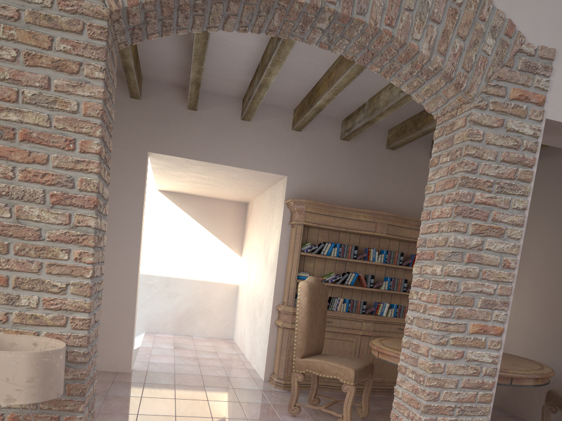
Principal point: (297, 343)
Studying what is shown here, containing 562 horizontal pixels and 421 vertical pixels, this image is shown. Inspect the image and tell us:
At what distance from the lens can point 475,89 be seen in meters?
2.54

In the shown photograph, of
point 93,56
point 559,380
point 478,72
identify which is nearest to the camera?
point 93,56

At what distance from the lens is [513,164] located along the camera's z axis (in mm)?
2673

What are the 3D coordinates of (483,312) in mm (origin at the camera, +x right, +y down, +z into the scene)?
(1034, -174, 2775)

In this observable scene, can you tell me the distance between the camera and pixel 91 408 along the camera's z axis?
8.52 feet

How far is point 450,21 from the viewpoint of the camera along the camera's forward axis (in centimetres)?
245

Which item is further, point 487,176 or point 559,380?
point 559,380

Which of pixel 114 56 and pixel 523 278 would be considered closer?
pixel 114 56

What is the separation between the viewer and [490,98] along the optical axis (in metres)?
2.58

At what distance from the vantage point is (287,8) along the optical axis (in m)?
2.35

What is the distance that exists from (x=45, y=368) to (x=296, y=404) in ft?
8.51

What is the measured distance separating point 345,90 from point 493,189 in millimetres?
2360

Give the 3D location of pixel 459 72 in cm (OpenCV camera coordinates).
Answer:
(81, -137, 251)

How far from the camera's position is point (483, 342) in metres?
2.81

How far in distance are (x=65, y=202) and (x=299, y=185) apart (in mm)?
3465

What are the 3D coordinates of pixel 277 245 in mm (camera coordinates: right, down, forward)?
(-217, -1071, 5434)

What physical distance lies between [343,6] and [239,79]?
2.42 metres

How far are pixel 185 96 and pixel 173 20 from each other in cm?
274

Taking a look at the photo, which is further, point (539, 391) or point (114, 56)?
point (539, 391)

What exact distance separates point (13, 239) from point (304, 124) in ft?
11.5

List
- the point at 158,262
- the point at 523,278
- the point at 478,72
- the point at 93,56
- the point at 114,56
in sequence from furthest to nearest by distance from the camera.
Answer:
the point at 158,262 > the point at 523,278 > the point at 478,72 > the point at 114,56 > the point at 93,56

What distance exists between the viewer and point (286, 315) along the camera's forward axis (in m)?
5.22

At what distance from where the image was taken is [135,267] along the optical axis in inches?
199
